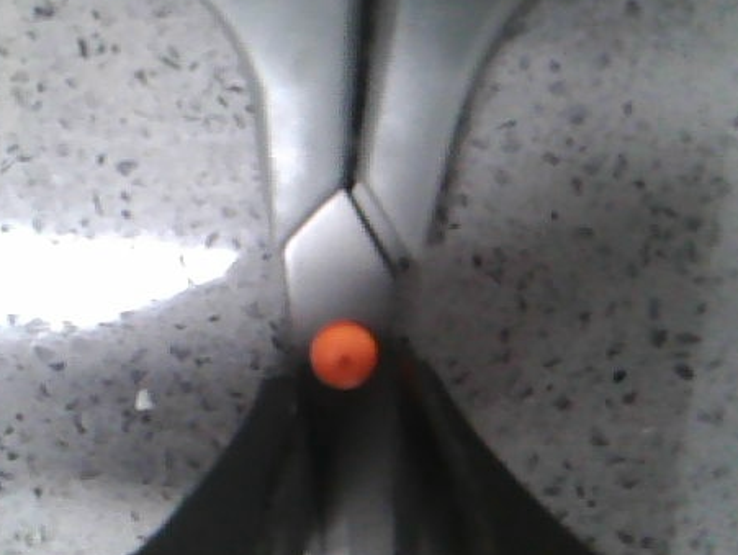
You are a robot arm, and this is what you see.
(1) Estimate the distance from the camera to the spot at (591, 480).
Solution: Roughly 13.0 cm from the viewpoint.
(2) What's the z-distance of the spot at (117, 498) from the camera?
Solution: Estimated at 12.7 cm.
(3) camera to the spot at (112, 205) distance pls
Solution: Roughly 11.7 cm from the viewpoint.
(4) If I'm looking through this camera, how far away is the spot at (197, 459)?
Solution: Maybe 12.6 cm.
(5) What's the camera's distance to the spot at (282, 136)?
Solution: It's roughly 10.9 cm from the lens.
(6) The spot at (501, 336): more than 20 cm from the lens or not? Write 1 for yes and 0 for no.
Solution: 0
